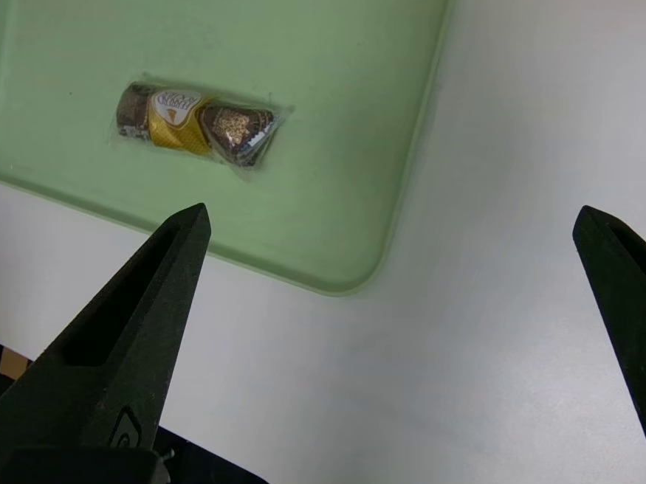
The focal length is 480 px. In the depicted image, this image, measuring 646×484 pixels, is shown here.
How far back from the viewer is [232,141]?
0.30m

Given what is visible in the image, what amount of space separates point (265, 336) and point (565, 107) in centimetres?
23.5

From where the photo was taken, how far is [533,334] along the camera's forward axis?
0.873 feet

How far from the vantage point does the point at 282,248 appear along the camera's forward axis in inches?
12.83

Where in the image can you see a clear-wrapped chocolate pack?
[197, 124]

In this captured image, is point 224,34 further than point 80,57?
No

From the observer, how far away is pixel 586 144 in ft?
0.83

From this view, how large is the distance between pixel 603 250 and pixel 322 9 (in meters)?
0.27

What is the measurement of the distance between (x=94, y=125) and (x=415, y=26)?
0.851 feet

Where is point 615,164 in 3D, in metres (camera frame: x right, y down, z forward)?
(0.158, -0.042, 0.249)

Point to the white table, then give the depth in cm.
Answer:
(574,122), 25.6 cm

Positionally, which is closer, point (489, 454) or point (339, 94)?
point (489, 454)

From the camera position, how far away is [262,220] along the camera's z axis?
1.087ft

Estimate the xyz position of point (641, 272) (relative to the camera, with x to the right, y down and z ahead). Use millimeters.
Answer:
(62, 6, 89)

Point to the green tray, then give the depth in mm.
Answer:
[331, 195], 312 mm

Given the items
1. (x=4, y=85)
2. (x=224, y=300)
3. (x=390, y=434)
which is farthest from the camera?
(x=4, y=85)

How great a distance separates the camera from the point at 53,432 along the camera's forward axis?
0.06 metres

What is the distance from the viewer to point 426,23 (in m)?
0.29

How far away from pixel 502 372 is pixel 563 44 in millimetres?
189

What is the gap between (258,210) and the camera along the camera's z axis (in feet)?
1.09
